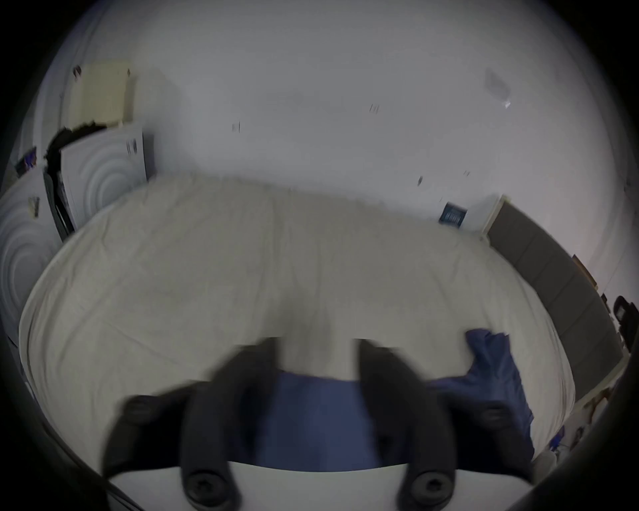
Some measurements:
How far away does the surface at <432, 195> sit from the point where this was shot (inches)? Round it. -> 36 inches
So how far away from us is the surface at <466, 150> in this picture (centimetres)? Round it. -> 72 centimetres
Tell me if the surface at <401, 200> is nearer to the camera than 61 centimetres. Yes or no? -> No
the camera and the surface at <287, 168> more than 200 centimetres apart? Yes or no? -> No
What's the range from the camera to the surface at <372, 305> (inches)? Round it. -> 14 inches
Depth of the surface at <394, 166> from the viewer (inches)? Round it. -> 33 inches
